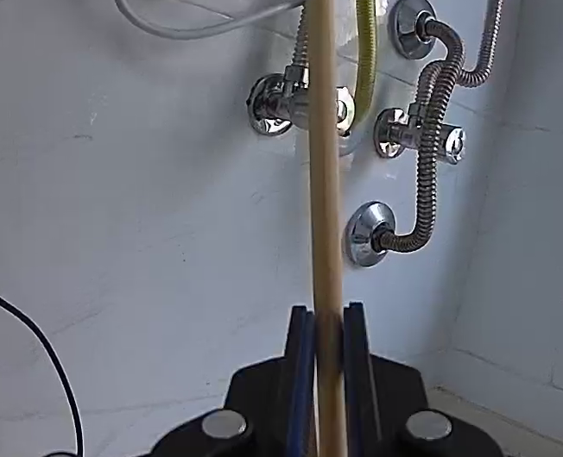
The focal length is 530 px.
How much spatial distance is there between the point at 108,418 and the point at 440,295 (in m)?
0.419

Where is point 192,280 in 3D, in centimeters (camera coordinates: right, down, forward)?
(-6.8, 3.9, 39.6)

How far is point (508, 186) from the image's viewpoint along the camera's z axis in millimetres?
621

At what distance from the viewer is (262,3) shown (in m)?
0.369

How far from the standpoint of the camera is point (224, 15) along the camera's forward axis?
353 millimetres

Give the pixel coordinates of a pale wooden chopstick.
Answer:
(320, 153)

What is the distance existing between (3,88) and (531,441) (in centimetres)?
65.3

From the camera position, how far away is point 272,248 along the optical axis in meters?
0.439

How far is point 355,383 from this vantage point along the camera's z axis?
0.308 feet

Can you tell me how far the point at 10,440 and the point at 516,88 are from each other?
0.660 meters

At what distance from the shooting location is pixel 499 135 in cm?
62.9

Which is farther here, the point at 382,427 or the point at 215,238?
the point at 215,238

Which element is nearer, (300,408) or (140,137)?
(300,408)

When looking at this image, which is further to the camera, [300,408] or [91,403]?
[91,403]

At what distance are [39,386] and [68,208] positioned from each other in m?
0.128

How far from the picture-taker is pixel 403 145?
486 millimetres

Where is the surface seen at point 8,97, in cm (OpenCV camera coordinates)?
(-16.4, -7.5, 27.9)

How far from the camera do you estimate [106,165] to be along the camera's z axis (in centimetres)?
33.2
